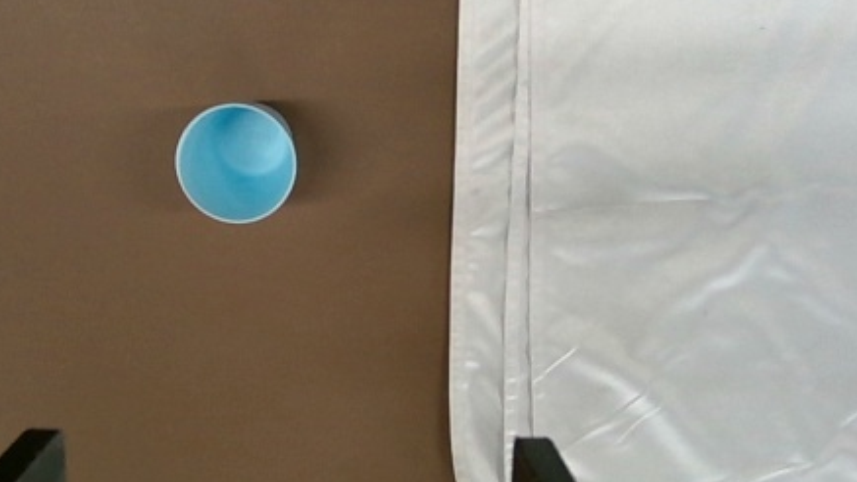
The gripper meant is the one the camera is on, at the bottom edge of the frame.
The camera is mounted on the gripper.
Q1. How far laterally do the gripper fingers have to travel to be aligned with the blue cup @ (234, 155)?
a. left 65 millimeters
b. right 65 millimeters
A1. a

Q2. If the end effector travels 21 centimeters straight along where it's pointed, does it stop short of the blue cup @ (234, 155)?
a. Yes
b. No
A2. a

